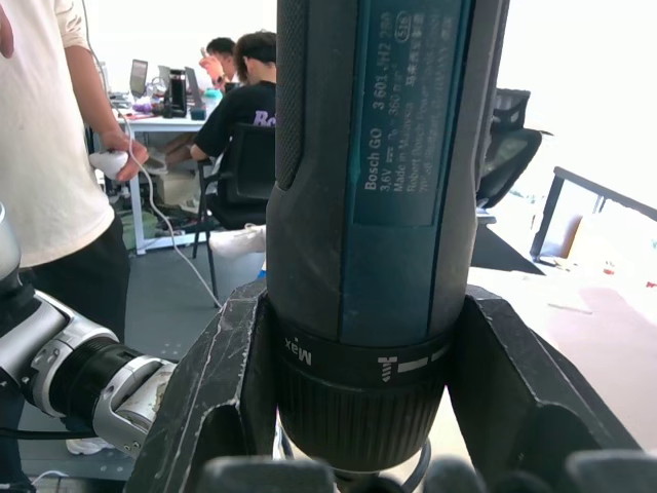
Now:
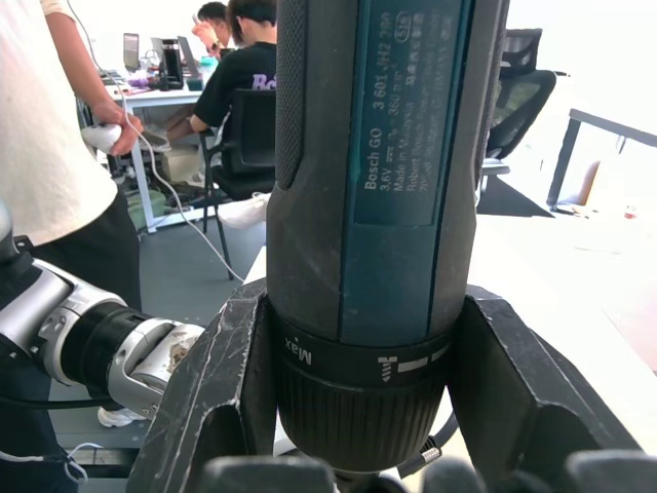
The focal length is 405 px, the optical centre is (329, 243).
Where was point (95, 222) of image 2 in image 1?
[89, 247]
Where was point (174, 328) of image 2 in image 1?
[161, 366]
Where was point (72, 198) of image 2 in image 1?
[68, 223]
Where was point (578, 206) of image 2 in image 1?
[560, 259]
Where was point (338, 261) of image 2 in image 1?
moved
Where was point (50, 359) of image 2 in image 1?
[39, 391]
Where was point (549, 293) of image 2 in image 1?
hidden
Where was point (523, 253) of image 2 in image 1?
hidden
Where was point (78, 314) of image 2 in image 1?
[71, 348]
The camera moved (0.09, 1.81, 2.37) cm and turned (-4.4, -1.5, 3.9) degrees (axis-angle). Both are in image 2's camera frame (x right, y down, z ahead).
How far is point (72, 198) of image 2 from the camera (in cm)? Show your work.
In image 1: (68, 223)
Lens distortion: small
With the camera's turn undone = (68, 223) rotated by (4.4, 1.5, -3.9) degrees = (80, 210)
Parallax in y = 210 - 198 = 12 px
Pixels from centre = 210 - 243 = -33 px
Depth = (focal length * move down - pixels from centre * move ahead) / parallax = (405 * 1.81 - (-33) * 2.37) / 12 = (733.05 - (-78.21)) / 12 = 811.26 / 12 = 67.6 cm
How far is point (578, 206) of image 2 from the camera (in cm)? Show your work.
In image 1: (560, 259)
Lens distortion: small
With the camera's turn undone = (560, 259) rotated by (4.4, 1.5, -3.9) degrees = (574, 212)
Parallax in y = 212 - 206 = 6 px, too small to triangulate
Depth by eye: about 140.0 cm
